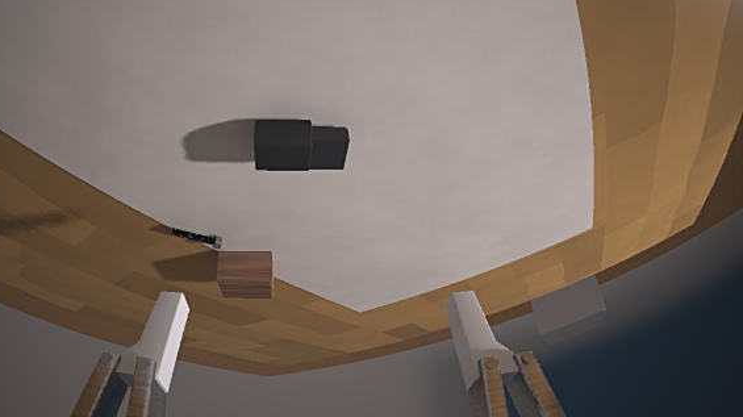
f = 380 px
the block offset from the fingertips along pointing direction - 3.9 inches
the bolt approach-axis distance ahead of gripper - 4.0 inches
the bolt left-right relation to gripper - left
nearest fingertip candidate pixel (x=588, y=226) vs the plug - the plug
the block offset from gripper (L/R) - 2.1 inches to the left
